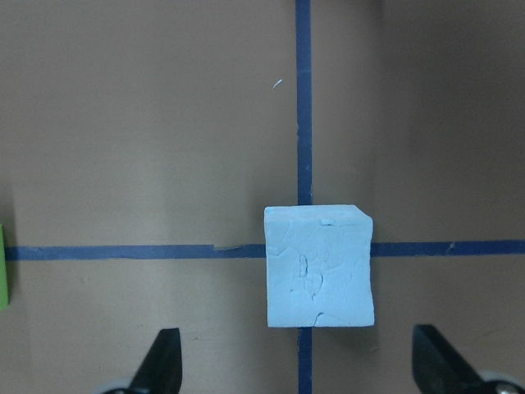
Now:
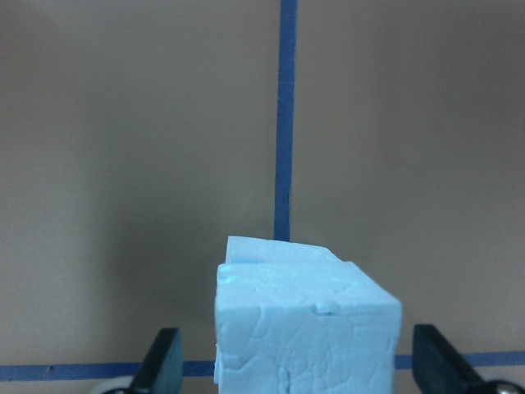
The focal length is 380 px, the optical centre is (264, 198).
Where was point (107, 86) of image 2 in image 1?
out of view
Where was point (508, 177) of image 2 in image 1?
out of view
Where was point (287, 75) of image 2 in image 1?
out of view
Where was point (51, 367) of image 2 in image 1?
[454, 244]
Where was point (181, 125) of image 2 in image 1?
out of view
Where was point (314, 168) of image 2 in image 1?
out of view
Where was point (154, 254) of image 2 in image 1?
out of view
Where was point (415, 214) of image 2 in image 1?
out of view
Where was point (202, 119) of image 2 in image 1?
out of view
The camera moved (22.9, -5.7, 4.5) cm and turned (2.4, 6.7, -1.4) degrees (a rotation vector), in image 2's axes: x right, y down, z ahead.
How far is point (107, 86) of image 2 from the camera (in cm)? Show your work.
Same point in image 1: out of view, so can't triangulate
Depth by eye: about 22.0 cm
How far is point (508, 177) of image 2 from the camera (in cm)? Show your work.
Same point in image 1: out of view, so can't triangulate
Depth by eye: about 24.3 cm
